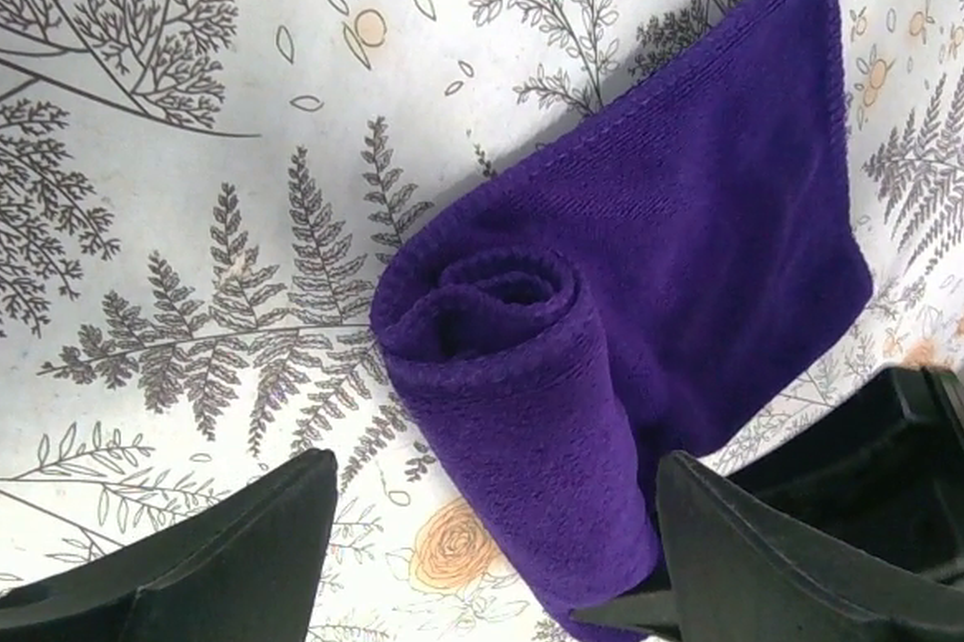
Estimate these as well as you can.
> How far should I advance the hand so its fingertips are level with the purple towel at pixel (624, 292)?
8.1 cm
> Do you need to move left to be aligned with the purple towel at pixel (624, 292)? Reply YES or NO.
NO
